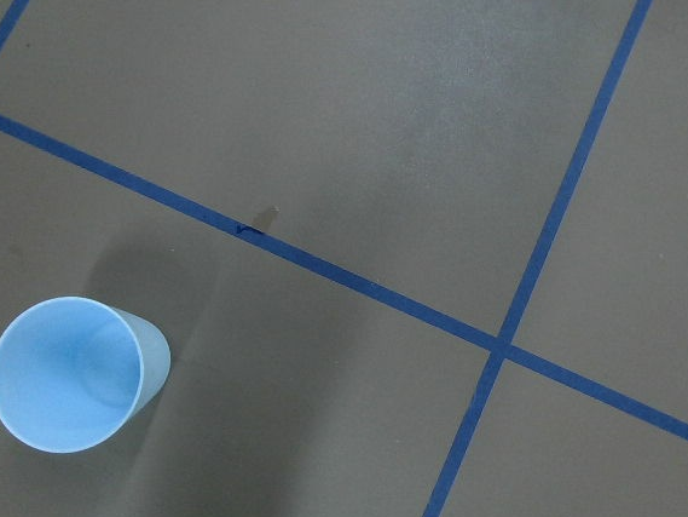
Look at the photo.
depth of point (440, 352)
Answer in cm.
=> 37cm
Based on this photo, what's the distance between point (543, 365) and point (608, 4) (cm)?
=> 26cm
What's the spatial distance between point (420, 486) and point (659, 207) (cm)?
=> 25cm
